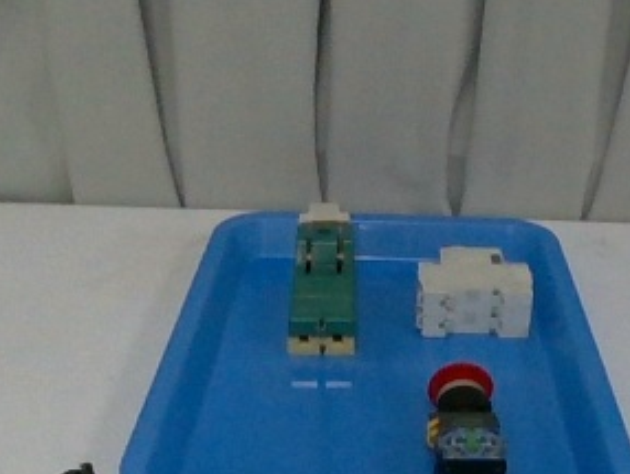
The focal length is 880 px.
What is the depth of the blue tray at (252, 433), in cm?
51.4
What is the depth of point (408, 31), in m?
0.677
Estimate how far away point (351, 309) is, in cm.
57.4
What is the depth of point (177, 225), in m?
0.736
